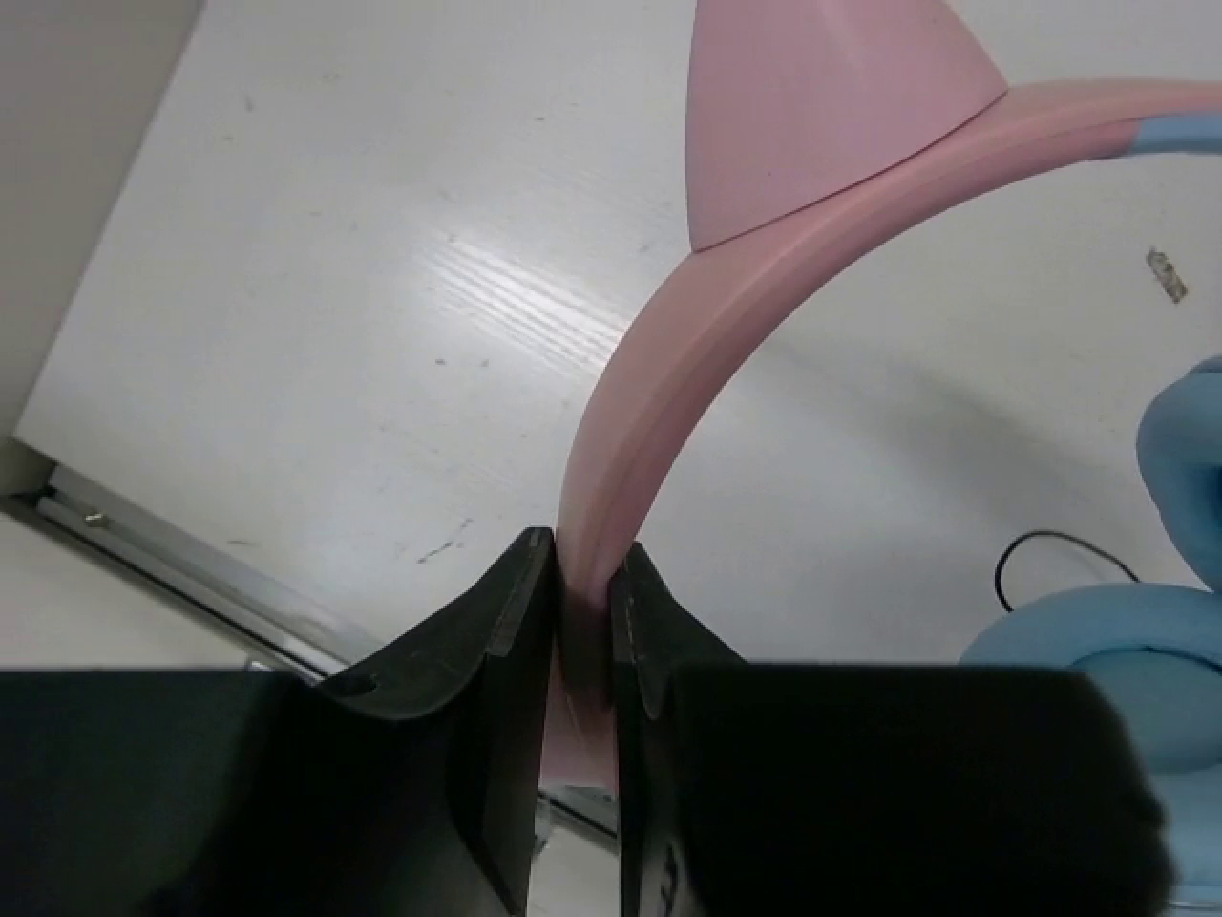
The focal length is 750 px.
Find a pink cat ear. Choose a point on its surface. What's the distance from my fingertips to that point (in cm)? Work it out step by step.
Where the fingertips would meet: at (580, 549), depth ≈ 14.9 cm
Pink cat ear: at (812, 94), depth ≈ 10.8 cm
Forward = object depth − fingertip depth = 10.8 − 14.9 = -4.1 cm
Right of the fingertips ≈ 3.5 cm
Down from the fingertips ≈ -7.0 cm
Distance = √(forward² + right² + down²) = √((-4.1)² + 3.5² + (-7.0)²) = 8.8 cm
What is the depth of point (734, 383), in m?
0.41
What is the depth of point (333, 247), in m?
0.42
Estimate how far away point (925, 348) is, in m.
0.40
